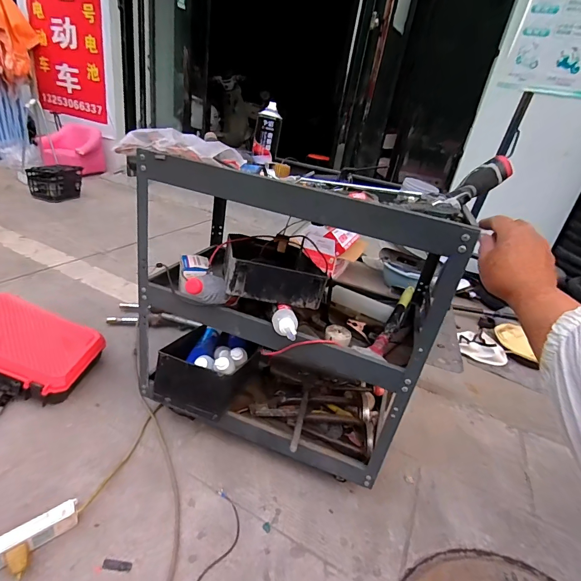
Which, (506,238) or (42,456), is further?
(42,456)

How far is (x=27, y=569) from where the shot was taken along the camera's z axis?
2.110 ft

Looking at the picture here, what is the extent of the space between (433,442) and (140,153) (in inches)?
43.16

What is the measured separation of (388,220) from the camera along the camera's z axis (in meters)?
0.611

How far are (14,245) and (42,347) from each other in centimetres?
110.0

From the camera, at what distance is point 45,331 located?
3.357 ft

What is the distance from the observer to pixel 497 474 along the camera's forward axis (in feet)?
3.228

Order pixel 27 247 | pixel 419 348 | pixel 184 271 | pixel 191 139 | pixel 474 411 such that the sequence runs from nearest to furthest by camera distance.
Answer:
pixel 419 348, pixel 191 139, pixel 184 271, pixel 474 411, pixel 27 247

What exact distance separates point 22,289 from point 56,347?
63.0 centimetres

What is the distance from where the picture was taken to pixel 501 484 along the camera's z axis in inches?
37.68

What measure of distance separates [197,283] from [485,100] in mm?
2164

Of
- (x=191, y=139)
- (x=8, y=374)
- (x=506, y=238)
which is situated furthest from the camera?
(x=8, y=374)

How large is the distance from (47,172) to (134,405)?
6.986 feet

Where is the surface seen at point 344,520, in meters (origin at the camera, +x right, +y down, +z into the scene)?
(0.127, 0.540, 0.825)

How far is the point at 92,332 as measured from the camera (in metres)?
1.082

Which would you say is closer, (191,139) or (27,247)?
(191,139)

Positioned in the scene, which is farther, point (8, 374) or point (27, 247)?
point (27, 247)

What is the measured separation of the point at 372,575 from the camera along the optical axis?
2.397ft

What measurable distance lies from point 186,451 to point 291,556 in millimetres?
353

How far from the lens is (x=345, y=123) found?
200.3 centimetres

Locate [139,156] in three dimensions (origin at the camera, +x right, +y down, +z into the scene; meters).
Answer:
(-0.306, -0.271, 0.712)

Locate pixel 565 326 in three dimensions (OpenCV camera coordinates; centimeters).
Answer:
(22.7, 3.0, 29.1)

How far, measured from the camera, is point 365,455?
84.2 cm
